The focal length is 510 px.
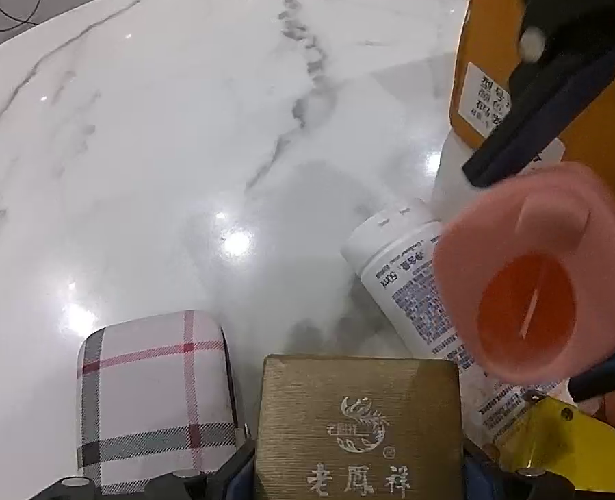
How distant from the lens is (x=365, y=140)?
27.0 cm

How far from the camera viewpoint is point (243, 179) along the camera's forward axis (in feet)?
0.842

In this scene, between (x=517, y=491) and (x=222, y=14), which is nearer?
(x=517, y=491)

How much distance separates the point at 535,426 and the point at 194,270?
0.154m

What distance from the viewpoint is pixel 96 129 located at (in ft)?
0.969

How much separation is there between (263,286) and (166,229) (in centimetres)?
6.0

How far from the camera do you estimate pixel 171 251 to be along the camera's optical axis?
23.2 centimetres

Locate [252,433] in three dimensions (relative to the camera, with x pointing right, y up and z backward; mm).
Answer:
(-21, -66, -178)

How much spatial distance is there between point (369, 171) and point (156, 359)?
0.461 feet

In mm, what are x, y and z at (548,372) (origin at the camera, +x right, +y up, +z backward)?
(61, -30, -116)

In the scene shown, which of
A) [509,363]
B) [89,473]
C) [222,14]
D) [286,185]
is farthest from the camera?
[222,14]

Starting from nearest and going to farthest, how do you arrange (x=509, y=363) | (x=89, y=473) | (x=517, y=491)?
(x=517, y=491) < (x=509, y=363) < (x=89, y=473)

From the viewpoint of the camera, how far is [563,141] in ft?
0.639

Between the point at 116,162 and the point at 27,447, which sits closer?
the point at 27,447

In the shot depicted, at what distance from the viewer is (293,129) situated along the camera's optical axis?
27.9cm

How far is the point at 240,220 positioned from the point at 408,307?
0.097 meters

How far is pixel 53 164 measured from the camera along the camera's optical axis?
0.280m

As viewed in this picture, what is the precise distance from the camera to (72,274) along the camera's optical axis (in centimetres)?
22.9

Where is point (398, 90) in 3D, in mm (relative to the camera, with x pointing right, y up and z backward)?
(53, 98, -299)

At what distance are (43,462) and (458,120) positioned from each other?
0.843ft

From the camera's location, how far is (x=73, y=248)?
9.39 inches

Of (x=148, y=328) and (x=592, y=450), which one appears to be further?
(x=148, y=328)

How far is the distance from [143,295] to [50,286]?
0.052 m
